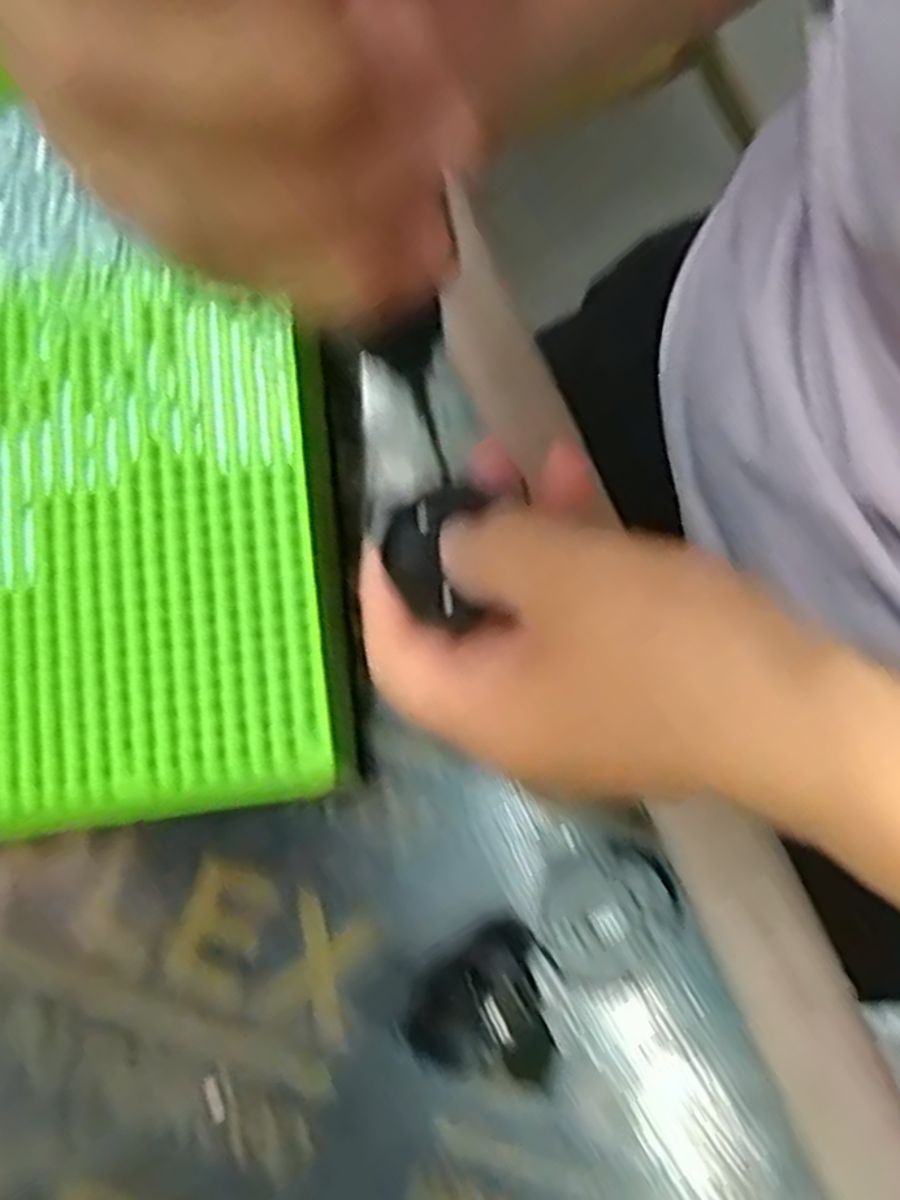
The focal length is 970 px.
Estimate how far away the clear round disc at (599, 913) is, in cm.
28.4
